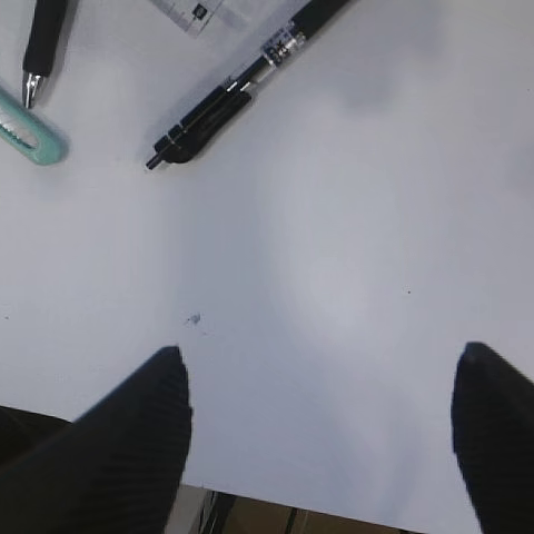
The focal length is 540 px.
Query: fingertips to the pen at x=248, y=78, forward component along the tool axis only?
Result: Roughly 0.157m.
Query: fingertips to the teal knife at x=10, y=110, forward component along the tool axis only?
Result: Roughly 0.155m.
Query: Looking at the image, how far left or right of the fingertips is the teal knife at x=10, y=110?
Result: Left 0.136m.
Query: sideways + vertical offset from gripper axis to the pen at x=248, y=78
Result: Left 0.028m; up 0.040m.
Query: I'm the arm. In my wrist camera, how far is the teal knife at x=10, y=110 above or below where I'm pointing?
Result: Up 0.026m.
